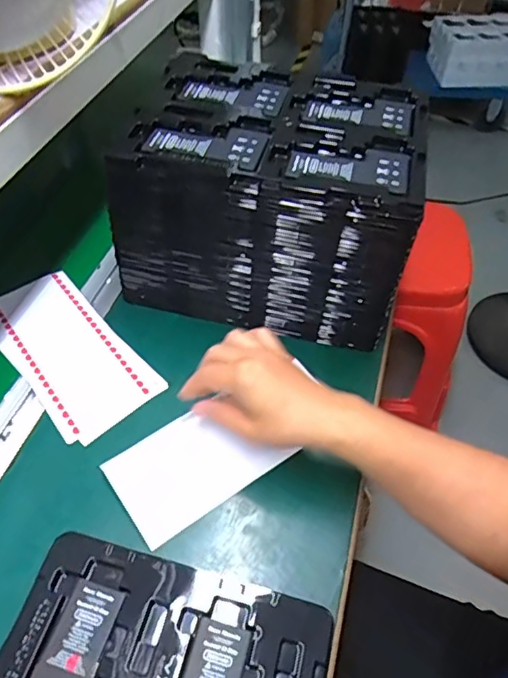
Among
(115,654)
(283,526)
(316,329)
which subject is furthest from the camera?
(316,329)

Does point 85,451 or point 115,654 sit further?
point 85,451

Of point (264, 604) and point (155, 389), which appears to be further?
point (155, 389)

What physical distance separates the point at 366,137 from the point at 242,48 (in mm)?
466

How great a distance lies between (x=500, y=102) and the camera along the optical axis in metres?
2.066

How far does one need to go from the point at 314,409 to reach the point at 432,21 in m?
2.386

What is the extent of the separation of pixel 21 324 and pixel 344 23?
1.973m

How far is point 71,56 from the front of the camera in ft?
1.391

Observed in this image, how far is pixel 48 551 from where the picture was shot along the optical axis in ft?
1.350

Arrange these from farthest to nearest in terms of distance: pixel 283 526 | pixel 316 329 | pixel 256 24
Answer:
pixel 256 24 > pixel 316 329 > pixel 283 526

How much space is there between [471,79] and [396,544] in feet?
6.759

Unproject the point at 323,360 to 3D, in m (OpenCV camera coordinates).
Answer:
(0.072, 0.022, 0.550)

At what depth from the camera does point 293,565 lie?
420mm

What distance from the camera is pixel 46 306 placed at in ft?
1.901

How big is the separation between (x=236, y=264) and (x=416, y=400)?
2.694ft

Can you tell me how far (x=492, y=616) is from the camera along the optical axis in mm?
559

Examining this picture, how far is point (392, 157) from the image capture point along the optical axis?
0.478 metres

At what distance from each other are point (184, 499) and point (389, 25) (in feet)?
7.013

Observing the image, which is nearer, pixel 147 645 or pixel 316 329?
pixel 147 645

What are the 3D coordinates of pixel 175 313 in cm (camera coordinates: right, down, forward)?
(-8.5, -2.7, 57.5)

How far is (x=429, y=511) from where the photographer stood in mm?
415

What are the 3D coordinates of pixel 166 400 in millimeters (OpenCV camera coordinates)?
(-84, 59, 508)

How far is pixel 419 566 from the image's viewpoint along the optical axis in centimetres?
59.4
